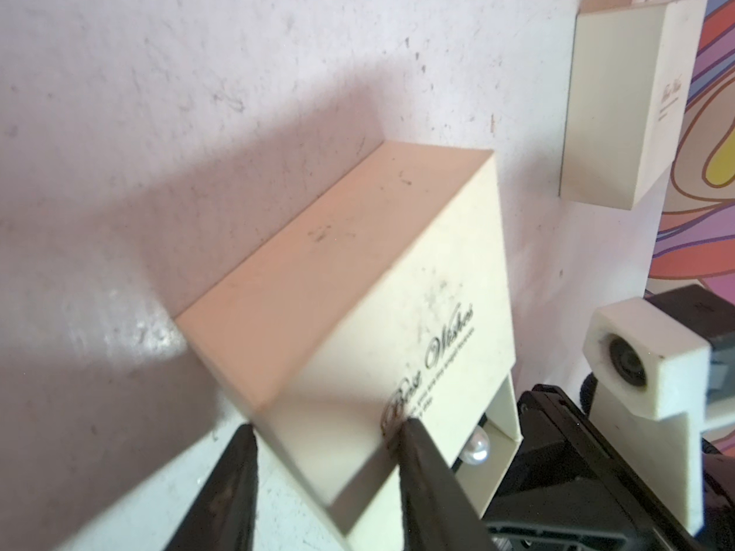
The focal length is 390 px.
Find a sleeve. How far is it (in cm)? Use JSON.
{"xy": [303, 274], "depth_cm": 8.5}
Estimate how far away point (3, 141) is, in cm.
6.3
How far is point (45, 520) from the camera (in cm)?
8.0
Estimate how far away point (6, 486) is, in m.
0.07
